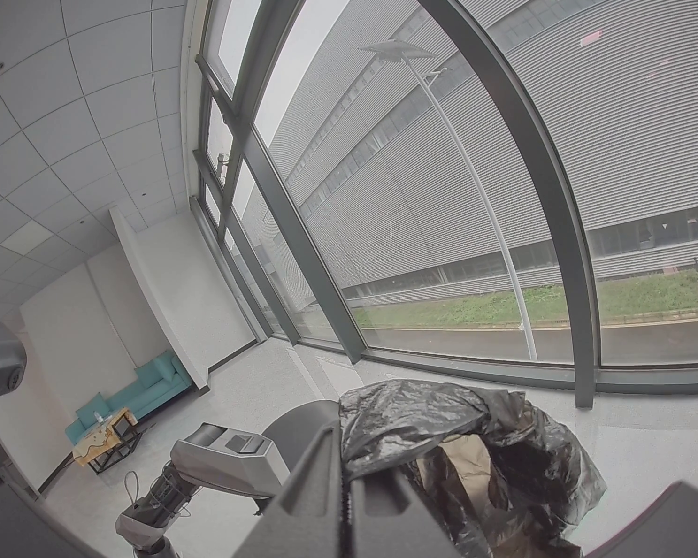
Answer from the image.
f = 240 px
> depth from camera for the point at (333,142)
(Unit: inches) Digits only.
42.6
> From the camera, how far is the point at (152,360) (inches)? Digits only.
170.5
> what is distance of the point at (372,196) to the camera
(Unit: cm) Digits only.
107.6
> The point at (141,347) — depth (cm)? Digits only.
423.7
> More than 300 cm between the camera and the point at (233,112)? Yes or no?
No
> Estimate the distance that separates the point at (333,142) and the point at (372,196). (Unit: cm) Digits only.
33.2
